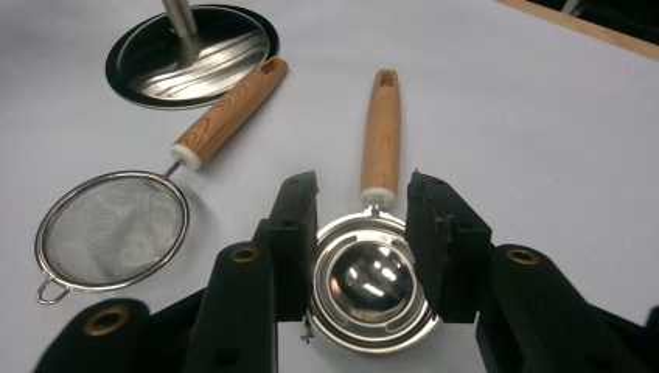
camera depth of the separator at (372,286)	0.17 m
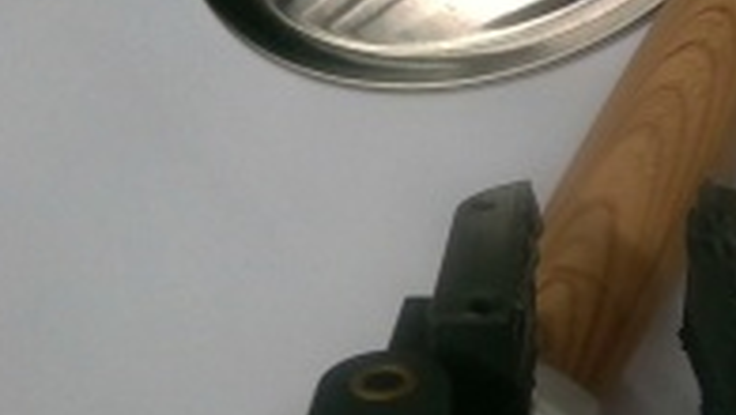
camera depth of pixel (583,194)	0.12 m
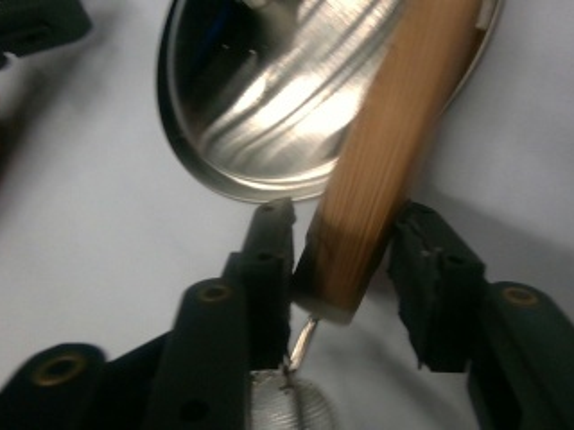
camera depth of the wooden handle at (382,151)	0.09 m
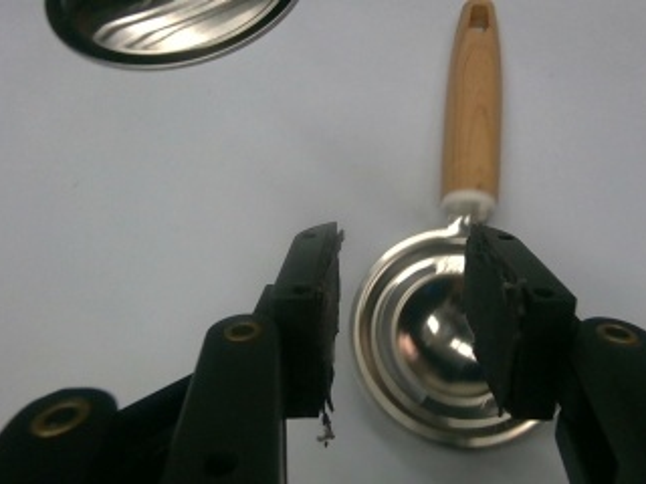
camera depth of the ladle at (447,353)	0.14 m
